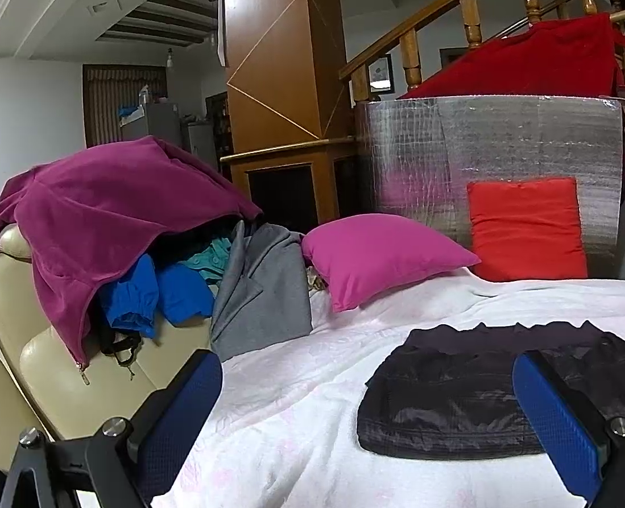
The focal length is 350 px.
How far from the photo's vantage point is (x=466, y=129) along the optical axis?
42.13 inches

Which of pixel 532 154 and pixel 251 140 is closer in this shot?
pixel 532 154

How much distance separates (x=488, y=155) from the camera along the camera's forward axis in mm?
1071

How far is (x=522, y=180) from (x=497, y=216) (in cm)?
18.0

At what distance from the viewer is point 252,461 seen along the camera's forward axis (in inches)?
18.77

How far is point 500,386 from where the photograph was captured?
0.431 metres

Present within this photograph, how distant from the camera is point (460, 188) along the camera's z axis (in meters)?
1.160

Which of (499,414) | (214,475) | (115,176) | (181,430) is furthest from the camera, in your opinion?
(115,176)

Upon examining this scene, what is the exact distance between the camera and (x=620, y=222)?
0.912m

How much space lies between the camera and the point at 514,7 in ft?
9.256

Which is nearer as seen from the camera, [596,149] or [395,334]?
[395,334]

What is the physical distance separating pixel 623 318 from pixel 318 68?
3.840 ft

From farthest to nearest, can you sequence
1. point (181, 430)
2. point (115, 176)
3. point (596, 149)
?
1. point (596, 149)
2. point (115, 176)
3. point (181, 430)

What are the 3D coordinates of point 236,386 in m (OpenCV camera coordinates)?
(-0.165, 0.272, 0.679)

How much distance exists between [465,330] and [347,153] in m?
0.815

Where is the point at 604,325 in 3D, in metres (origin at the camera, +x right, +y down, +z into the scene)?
(0.643, 0.166, 0.567)

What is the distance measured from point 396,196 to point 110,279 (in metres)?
1.021

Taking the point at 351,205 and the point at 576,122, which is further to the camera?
the point at 351,205

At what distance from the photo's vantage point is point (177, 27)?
3565 mm

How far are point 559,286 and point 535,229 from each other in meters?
0.236

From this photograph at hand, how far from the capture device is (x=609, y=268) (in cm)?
95.0

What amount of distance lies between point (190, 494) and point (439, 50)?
14.618 feet

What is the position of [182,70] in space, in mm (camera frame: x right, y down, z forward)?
(-2054, -2704, 4488)
